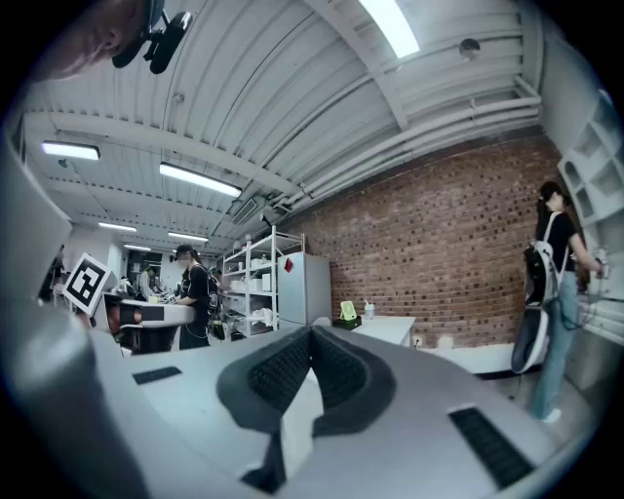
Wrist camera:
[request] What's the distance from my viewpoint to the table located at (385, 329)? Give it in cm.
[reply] 101.6 centimeters or so.
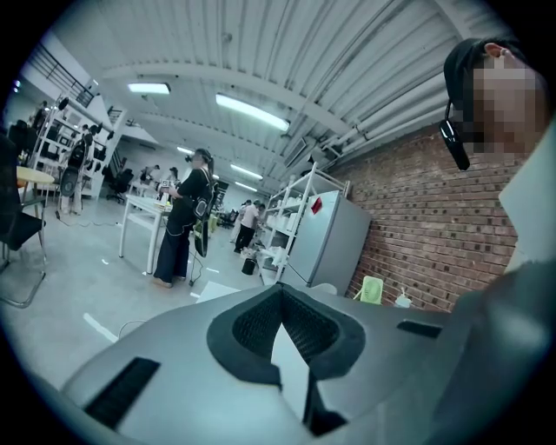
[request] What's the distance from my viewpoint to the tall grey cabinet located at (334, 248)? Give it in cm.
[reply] 110.0 centimeters or so.
